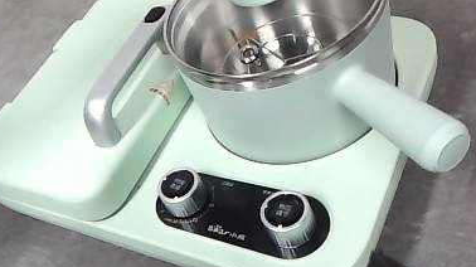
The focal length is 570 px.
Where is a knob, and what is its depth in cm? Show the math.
Position in the image: (181, 189)
Endpoints: (170, 173), (195, 212)
Size in pixels = sqrt((195 - 170)**2 + (212 - 173)**2) = 46 px
Physical size ~ 3.6 cm
Depth = focal length * physical size / size in pixels = 570 * 3.6 / 46 = 44.6 cm
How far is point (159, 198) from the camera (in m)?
0.438
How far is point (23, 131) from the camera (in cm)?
50.7
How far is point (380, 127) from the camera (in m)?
0.341
